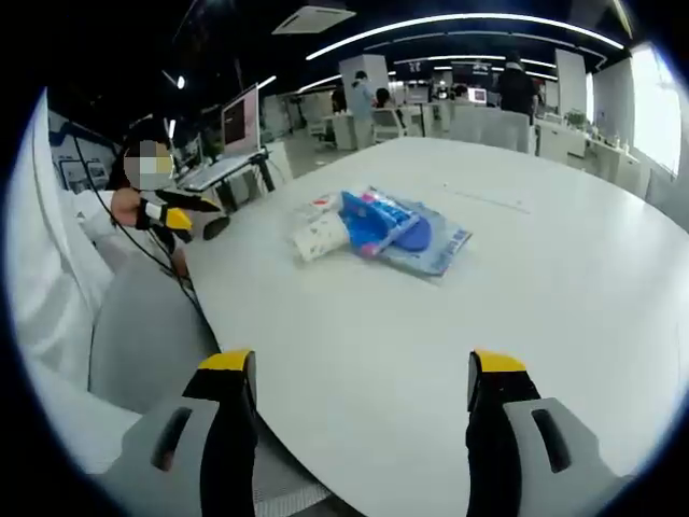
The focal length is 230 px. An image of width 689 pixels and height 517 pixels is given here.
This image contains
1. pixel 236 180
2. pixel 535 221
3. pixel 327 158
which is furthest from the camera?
pixel 327 158

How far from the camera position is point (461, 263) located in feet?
1.061

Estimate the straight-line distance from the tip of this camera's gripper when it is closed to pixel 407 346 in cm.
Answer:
12.9

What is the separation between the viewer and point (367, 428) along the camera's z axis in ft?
0.552

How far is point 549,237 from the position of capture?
12.62 inches

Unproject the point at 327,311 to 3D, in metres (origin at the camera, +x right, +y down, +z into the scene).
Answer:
(-0.038, 0.082, 0.297)

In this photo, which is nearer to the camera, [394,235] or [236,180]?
[394,235]

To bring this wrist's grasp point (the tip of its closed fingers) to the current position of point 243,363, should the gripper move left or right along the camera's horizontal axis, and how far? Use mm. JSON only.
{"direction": "left", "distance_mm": 63}

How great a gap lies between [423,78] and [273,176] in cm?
268.8

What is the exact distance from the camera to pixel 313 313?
297mm

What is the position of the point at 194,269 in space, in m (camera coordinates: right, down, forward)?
(-0.388, 0.045, 0.444)

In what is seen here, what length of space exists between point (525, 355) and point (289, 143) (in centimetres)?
554.8

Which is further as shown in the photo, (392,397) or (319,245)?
(319,245)

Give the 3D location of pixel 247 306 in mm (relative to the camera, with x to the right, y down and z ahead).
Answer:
(-174, 88, 326)

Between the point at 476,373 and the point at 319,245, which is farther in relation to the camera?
the point at 319,245

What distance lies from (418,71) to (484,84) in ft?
3.381

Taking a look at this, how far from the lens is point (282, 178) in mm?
2093

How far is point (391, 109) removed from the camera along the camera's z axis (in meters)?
2.359

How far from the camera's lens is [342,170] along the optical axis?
2.565ft

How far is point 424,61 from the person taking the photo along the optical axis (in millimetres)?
2417

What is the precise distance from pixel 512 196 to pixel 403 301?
0.420 metres

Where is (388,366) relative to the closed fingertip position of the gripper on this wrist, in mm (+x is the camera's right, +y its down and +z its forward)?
(22, 69, 93)

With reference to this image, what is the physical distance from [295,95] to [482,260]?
574.8 cm

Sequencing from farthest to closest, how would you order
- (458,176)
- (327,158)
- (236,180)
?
(327,158)
(236,180)
(458,176)

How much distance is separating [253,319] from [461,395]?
29.0 centimetres

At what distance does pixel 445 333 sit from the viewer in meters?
0.238

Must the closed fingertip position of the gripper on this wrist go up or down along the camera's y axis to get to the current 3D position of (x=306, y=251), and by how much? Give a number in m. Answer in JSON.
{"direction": "up", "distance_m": 0.055}
